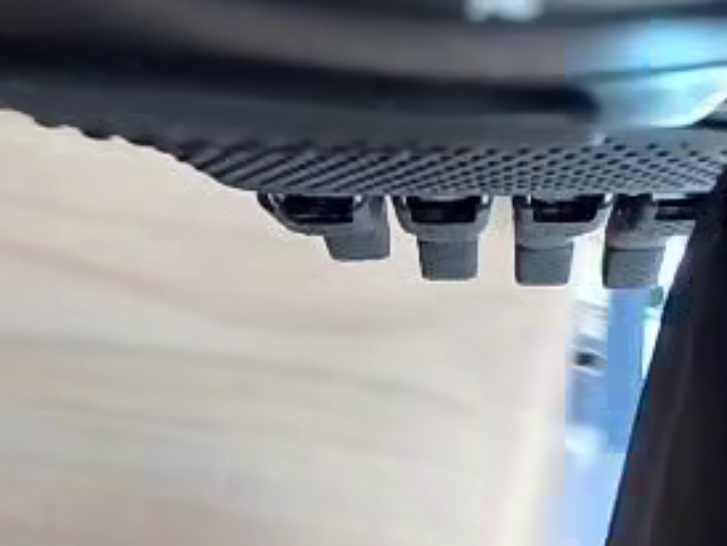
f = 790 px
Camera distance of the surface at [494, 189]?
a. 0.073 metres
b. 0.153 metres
a
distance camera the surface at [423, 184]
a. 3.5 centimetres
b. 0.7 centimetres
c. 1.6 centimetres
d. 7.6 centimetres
d
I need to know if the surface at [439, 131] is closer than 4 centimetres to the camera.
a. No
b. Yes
a
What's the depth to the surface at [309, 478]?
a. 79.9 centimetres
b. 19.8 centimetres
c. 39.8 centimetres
b
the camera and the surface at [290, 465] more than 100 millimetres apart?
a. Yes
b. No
a
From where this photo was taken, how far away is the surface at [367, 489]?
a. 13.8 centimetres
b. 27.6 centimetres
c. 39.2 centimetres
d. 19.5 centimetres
d
